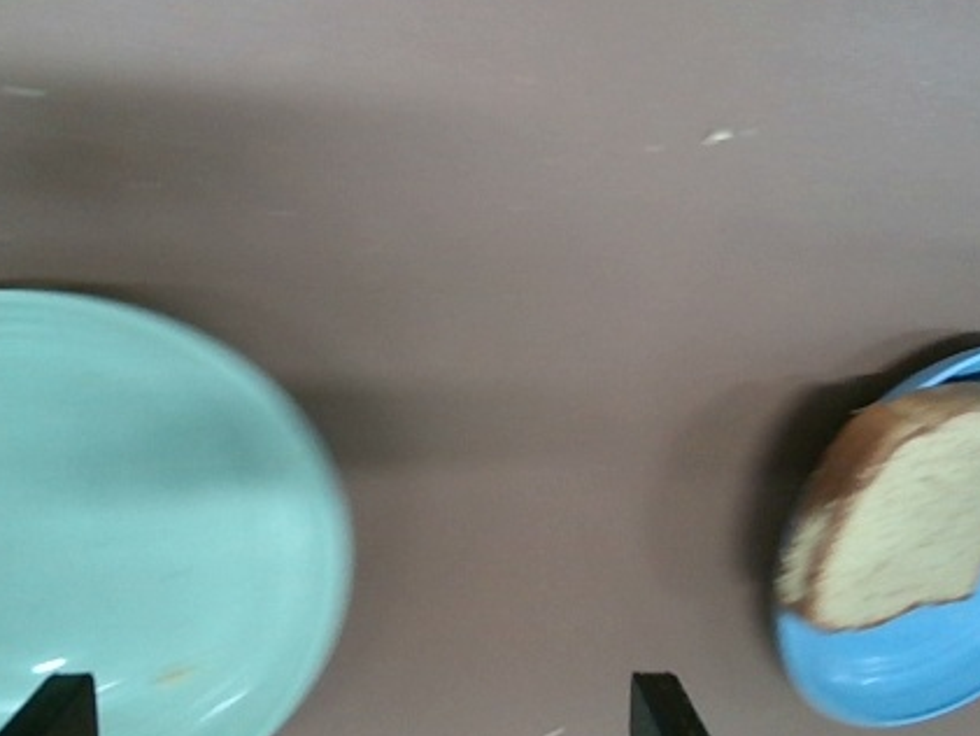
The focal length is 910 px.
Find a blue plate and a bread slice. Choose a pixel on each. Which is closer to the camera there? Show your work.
Blue plate: pixel (925, 664), depth: about 43.3 cm
Bread slice: pixel (911, 492), depth: about 35.5 cm
Compare the depths: 35.5 < 43.3
Closer to the camera: bread slice
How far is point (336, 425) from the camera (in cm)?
30.6
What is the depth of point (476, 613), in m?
0.356
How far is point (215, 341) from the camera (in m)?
0.281
